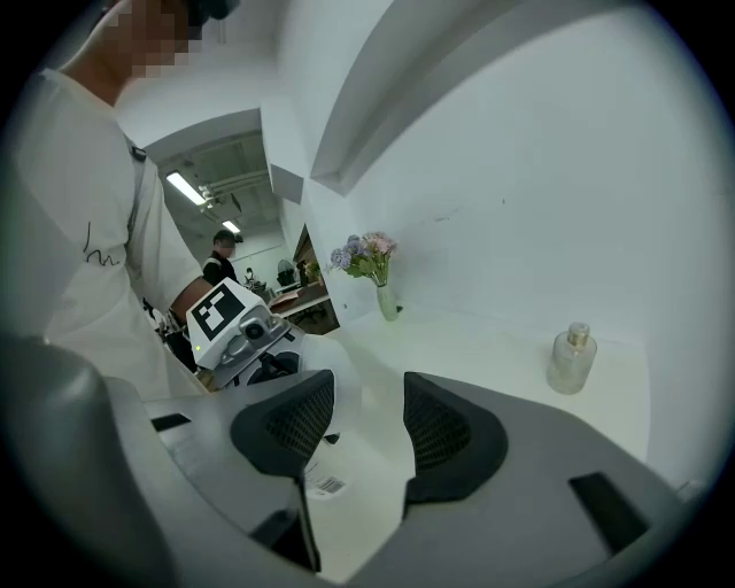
### From where this photo was taken, how far away is the spot at pixel <236, 371> (centimetres)?
Roughly 14 cm.

### Depth reading at the spot at pixel <333, 176> (centimetres)?
The depth is 88 cm.

### What depth would a depth sensor at the camera report for the spot at pixel <428, 285> (centimetres)?
About 59 cm from the camera.

